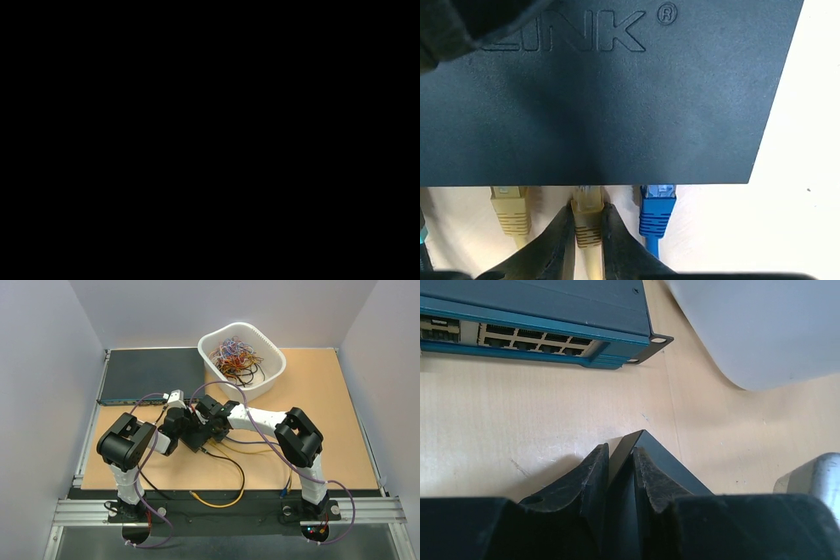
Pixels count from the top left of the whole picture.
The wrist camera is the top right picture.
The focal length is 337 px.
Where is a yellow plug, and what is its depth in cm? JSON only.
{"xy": [588, 210], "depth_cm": 13.9}
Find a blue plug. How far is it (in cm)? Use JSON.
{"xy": [656, 209], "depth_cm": 13.7}
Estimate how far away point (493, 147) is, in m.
0.101
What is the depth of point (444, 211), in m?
0.148
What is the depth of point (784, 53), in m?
0.089
